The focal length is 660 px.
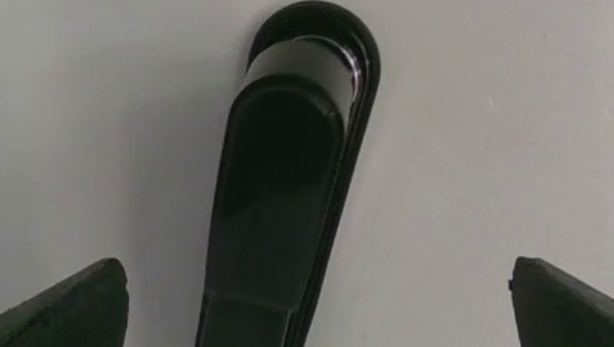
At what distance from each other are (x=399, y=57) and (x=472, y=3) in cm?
2.7

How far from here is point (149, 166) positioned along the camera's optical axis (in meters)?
0.225

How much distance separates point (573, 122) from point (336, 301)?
0.330 ft

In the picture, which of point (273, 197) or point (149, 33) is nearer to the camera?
point (273, 197)

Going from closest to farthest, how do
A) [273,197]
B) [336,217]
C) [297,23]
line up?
[273,197] → [297,23] → [336,217]

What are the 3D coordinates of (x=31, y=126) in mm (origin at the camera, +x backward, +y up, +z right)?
(-223, 15, -91)

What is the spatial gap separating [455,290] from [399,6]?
0.099 meters

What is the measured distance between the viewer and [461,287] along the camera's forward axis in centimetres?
23.1

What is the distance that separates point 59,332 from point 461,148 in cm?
14.5

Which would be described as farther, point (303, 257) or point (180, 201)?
point (180, 201)

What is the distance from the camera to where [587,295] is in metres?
0.114

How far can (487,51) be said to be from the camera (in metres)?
0.208

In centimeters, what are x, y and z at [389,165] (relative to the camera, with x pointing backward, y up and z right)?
(-22.0, 0.3, 2.7)

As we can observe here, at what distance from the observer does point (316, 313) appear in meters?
0.236

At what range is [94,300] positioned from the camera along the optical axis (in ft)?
0.418

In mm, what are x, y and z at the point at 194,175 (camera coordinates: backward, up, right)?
(-225, -1, -38)

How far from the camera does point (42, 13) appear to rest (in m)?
0.213

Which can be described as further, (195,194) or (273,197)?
(195,194)

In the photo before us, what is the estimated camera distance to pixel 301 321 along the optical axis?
0.234 metres

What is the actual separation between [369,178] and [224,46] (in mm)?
63

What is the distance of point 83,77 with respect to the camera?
21.8 centimetres

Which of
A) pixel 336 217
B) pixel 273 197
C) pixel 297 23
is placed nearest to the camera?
pixel 273 197

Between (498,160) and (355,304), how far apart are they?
0.071 metres
